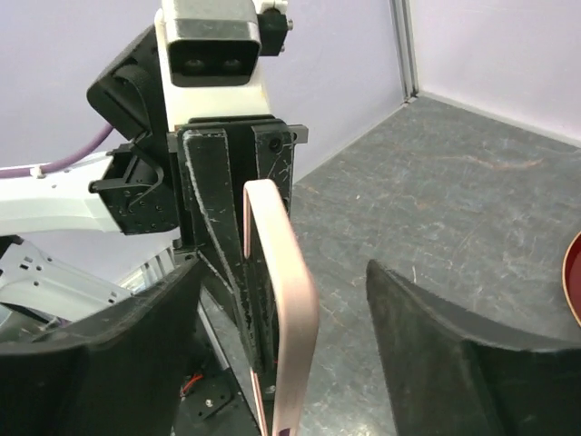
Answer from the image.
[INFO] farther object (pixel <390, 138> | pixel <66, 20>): Pixel <390, 138>
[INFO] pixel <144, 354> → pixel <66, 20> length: 0.629 meters
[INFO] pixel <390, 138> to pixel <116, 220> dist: 0.661 meters
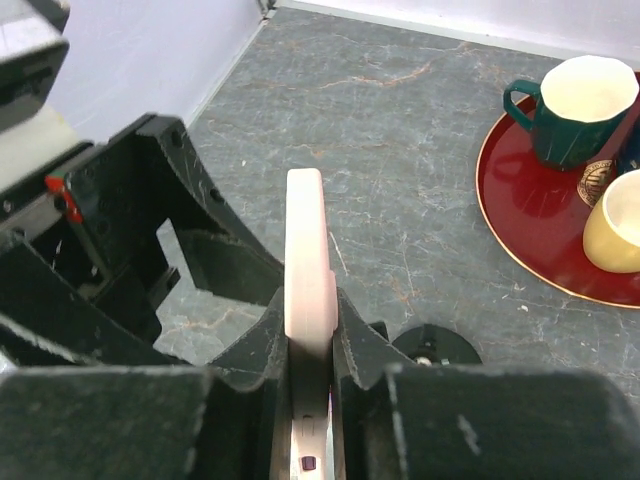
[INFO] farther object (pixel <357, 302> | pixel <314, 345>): Pixel <357, 302>
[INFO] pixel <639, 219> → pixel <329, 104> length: 0.439 meters
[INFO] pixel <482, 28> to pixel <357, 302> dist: 0.463 meters
